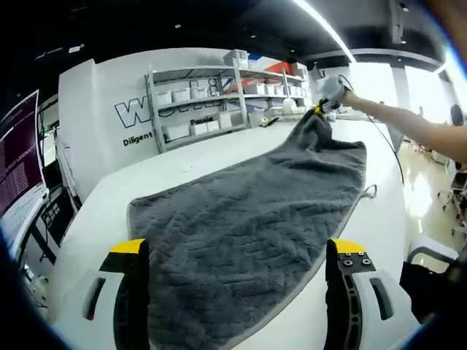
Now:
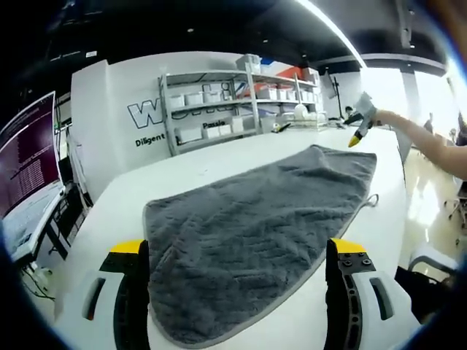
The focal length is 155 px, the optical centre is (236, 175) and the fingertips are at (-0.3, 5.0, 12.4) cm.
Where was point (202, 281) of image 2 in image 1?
[188, 289]
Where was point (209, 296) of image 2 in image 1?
[196, 306]
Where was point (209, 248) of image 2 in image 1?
[196, 250]
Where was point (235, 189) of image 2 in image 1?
[221, 184]
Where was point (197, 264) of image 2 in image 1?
[183, 269]
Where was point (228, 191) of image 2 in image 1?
[213, 187]
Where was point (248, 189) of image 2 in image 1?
[235, 184]
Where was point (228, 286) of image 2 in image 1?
[216, 294]
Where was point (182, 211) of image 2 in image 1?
[166, 210]
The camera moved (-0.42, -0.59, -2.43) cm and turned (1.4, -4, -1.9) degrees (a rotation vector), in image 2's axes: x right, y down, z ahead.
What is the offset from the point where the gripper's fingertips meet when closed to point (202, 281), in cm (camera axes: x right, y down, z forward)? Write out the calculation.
Same point in image 1: (188, 289)
Lens distortion: too large to triangulate
Depth by eye ~ 14.3 cm
Right of the camera ~ -3.9 cm
Down from the camera ~ 12.1 cm
From the fingertips = (right, down, depth) - fingertips = (-3.9, 12.1, 14.3) - (-0.3, 5.0, 12.4) = (-3.6, 7.1, 1.9) cm
Would closing now pinch that exact spot? no
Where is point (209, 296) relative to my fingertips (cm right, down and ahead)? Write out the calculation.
Same point in image 1: (196, 306)
Lens distortion: too large to triangulate
Depth by eye ~ 12.5 cm
Right of the camera ~ -2.9 cm
Down from the camera ~ 12.7 cm
From the fingertips = (right, down, depth) - fingertips = (-2.9, 12.7, 12.5) - (-0.3, 5.0, 12.4) = (-2.6, 7.7, 0.1) cm
Would closing now pinch that exact spot? no
